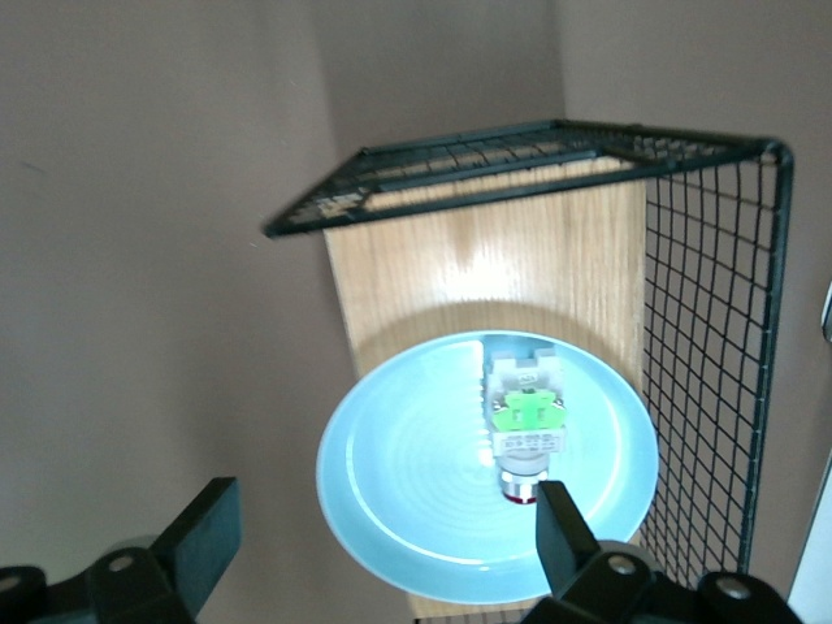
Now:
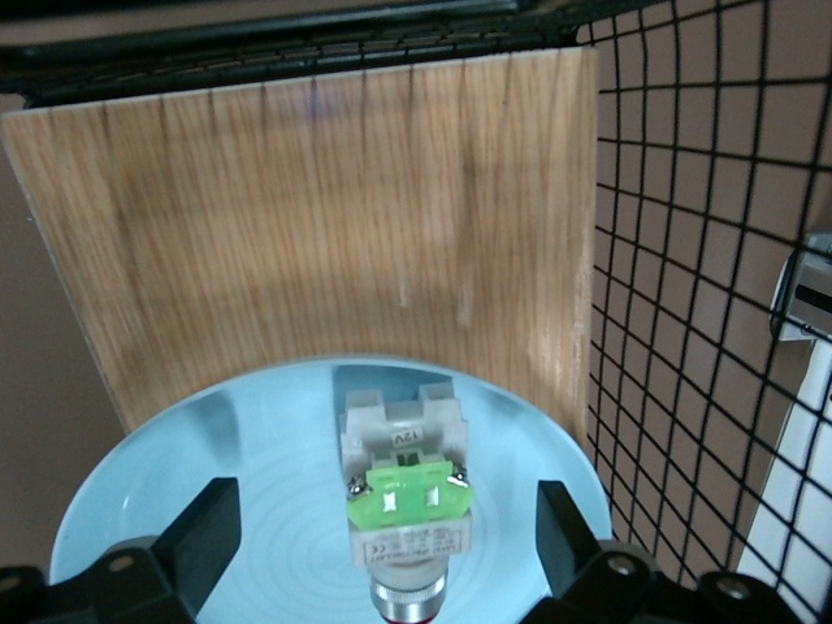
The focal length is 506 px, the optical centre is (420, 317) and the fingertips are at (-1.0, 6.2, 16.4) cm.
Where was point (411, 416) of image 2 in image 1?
[530, 366]
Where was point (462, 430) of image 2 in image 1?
[560, 376]
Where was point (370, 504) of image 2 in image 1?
[506, 415]
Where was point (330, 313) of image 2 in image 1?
[482, 308]
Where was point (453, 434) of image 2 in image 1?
[555, 378]
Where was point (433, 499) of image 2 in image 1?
[543, 416]
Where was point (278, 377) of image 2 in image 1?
[449, 343]
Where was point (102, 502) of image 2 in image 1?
[343, 421]
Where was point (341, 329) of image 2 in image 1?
[487, 316]
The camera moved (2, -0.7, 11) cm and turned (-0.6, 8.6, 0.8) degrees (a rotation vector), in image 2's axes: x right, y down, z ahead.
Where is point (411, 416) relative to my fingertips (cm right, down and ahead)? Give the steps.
Match in image 1: (530, 366)
Lens distortion: small
Corrected for the turn = (530, 366) rotated by (0.6, -8.6, -0.8) degrees = (453, 359)
Parallax in y = 359 - 416 = -57 px
Pixels from centre = 359 - 317 = 42 px
Depth = (focal length * move down - pixels from centre * move ahead) / parallax = (506 * (-0.7) - 42 * 11) / (-57) = (-354.2 - 462) / (-57) = -816.2 / (-57) = 14.3 cm
Right of the camera = (x - centre x) * depth / focal length = (411 - 420) * 14.3 / 506 = -0.3 cm
Down from the camera = (y - centre y) * depth / focal length = (416 - 317) * 14.3 / 506 = 2.8 cm
From the fingertips = (right, down, depth) - fingertips = (-0.3, 2.8, 14.3) - (-1.0, 6.2, 16.4) = (0.7, -3.4, -2.1) cm
Would the fingertips close on that exact spot? no
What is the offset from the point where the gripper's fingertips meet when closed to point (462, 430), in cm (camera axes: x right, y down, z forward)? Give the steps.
Match in image 1: (560, 376)
Lens distortion: small
Corrected for the turn = (560, 376) rotated by (0.6, -8.6, -0.8) degrees = (482, 368)
Parallax in y = 368 - 430 = -62 px
Pixels from centre = 368 - 317 = 51 px
Depth = (focal length * move down - pixels from centre * move ahead) / parallax = (506 * (-0.7) - 51 * 11) / (-62) = (-354.2 - 561) / (-62) = -915.2 / (-62) = 14.8 cm
Right of the camera = (x - centre x) * depth / focal length = (462 - 420) * 14.8 / 506 = 1.2 cm
Down from the camera = (y - centre y) * depth / focal length = (430 - 317) * 14.8 / 506 = 3.3 cm
From the fingertips = (right, down, depth) - fingertips = (1.2, 3.3, 14.8) - (-1.0, 6.2, 16.4) = (2.2, -2.9, -1.6) cm
Would the fingertips close on that exact spot? no
